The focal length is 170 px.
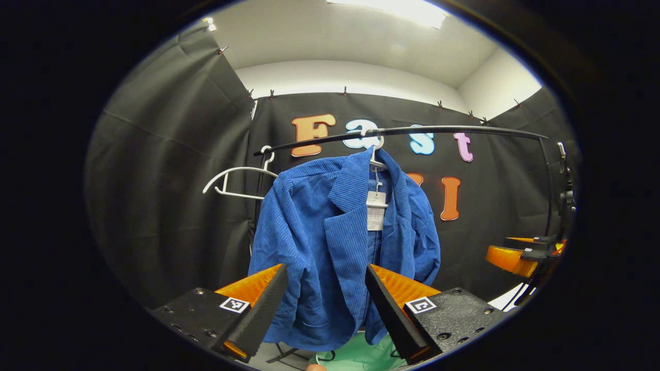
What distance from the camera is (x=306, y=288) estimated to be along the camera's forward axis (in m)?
0.20

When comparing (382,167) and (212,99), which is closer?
(382,167)

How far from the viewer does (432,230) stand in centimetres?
31.5

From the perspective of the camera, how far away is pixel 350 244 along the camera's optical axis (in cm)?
25.0

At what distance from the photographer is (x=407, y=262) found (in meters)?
0.27

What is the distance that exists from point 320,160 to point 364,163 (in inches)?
3.19

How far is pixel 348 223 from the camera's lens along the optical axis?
0.26m

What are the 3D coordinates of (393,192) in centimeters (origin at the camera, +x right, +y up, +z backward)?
(13.1, -1.3, -32.5)

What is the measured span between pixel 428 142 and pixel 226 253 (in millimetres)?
1332

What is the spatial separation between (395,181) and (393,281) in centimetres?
25.2

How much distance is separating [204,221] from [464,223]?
1.38 metres

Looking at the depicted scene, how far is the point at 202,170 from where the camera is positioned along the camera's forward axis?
549mm

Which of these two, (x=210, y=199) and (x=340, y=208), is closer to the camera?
(x=340, y=208)

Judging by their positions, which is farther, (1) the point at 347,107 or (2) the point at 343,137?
(1) the point at 347,107

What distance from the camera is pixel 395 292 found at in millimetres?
88

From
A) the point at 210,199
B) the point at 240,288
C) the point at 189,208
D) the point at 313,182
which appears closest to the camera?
the point at 240,288

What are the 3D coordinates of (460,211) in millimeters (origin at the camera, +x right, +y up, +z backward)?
(773, -163, -746)

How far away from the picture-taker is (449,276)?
0.66 m

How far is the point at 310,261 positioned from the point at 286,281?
8.6cm

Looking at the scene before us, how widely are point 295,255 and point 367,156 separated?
0.23 m

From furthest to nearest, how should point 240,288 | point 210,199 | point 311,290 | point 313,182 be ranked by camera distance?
1. point 210,199
2. point 313,182
3. point 311,290
4. point 240,288

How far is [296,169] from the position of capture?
0.913 ft

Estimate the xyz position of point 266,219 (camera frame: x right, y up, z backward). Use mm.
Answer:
(-97, -56, -232)
